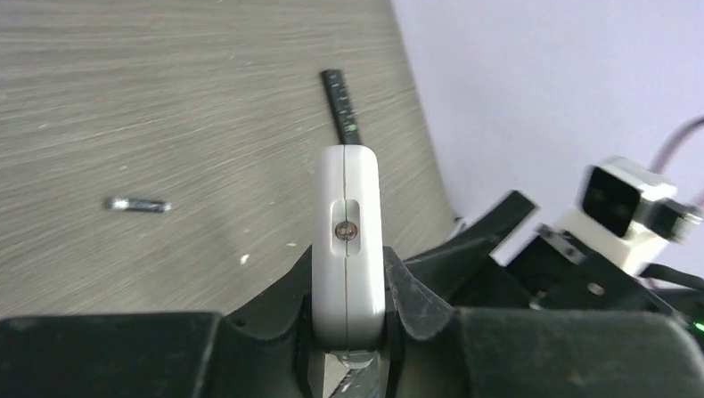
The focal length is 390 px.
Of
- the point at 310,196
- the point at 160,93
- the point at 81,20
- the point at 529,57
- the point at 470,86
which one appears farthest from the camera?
the point at 470,86

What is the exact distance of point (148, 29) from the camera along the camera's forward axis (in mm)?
325

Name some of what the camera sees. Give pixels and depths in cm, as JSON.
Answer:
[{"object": "battery", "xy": [138, 203], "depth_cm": 29.0}, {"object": "black remote", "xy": [338, 104], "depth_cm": 51.0}]

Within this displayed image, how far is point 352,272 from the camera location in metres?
0.091

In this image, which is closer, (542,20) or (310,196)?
(310,196)

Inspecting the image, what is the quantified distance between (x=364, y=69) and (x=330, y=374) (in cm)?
43.9

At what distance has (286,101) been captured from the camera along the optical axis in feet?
1.470

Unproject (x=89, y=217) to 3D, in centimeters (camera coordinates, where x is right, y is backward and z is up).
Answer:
(-18.3, -26.9, -1.3)

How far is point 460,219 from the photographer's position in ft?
2.728

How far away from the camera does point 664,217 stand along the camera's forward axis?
9.02 inches

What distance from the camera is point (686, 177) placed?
24.32 inches

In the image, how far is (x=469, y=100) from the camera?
735mm

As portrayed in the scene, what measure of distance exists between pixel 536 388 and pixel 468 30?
0.762 metres

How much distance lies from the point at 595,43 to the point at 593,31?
1.9 centimetres

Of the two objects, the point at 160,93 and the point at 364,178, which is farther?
the point at 160,93

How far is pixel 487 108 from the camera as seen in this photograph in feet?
2.373

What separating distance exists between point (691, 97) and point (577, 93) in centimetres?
15.5

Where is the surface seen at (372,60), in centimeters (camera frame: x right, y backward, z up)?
(3.4, -62.7, 22.4)
